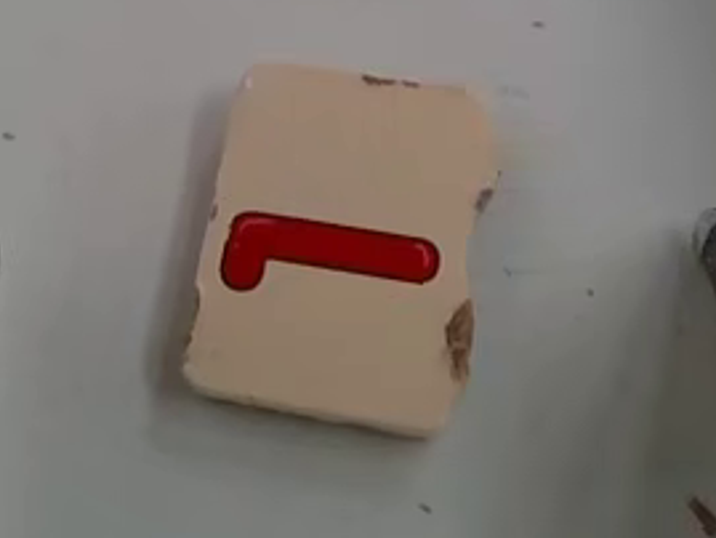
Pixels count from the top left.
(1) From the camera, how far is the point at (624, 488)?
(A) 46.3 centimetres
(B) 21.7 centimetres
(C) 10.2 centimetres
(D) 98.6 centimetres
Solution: C
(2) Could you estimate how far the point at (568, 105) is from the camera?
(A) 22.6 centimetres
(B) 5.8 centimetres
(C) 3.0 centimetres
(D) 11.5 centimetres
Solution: D
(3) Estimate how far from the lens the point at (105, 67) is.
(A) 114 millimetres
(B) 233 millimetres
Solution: A
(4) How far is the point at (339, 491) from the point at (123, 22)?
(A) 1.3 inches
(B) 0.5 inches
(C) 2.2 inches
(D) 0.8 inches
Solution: C
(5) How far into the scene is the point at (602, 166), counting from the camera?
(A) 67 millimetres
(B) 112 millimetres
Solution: B
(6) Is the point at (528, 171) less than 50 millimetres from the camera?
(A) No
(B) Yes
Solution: A
